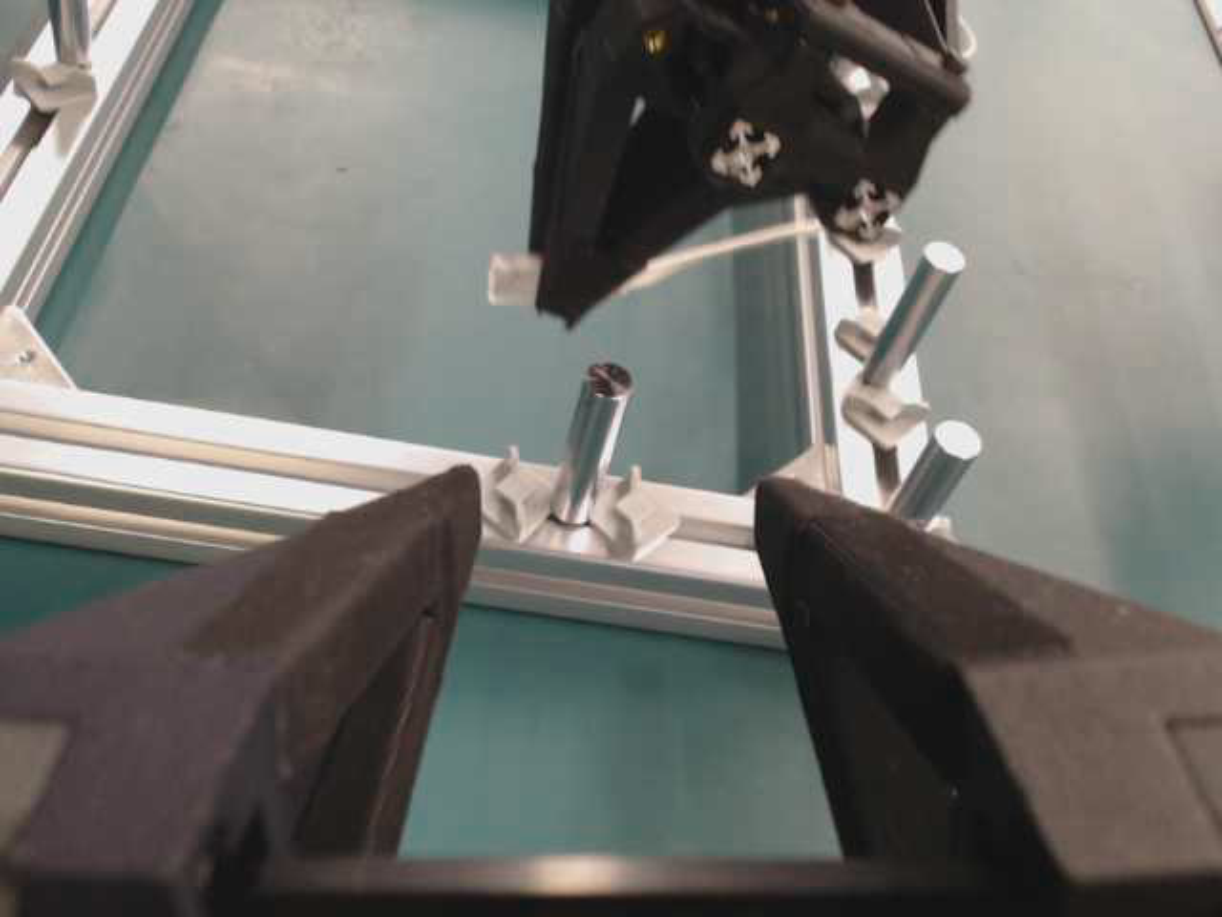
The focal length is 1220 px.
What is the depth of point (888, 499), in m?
0.357
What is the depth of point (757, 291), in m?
0.444
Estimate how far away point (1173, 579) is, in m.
0.396
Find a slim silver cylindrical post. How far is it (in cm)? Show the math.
Pixel: (604, 396)
Opposite edges: (567, 437), (613, 450)
Span in the image = √((613 - 567)² + (450 - 437)²) = 48 px
True span ≈ 1.2 cm
Depth = focal length · true span / span in the image = 1220 · 1.2 / 48 = 30.5 cm
